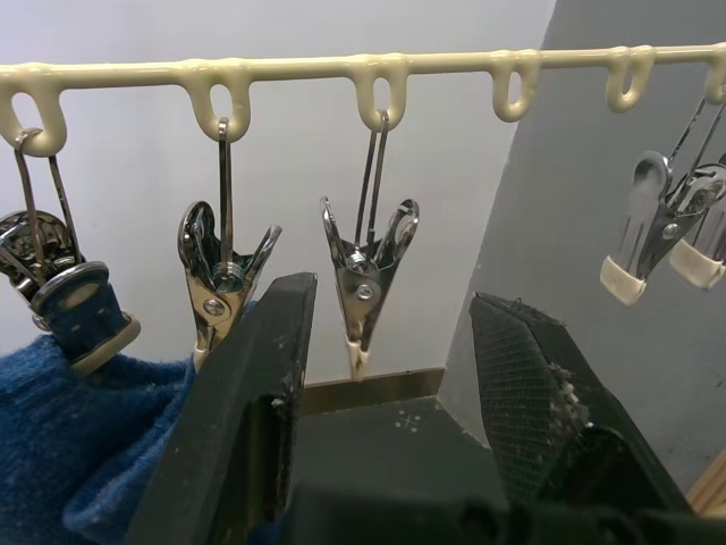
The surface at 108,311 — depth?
roughly 14.4 centimetres
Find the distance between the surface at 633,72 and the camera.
roughly 13.7 centimetres
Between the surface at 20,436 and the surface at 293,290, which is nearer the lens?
the surface at 293,290
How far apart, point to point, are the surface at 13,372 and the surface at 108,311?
roughly 3.0 centimetres
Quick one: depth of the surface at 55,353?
roughly 13.0 centimetres
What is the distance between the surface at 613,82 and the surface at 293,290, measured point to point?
roughly 12.3 centimetres
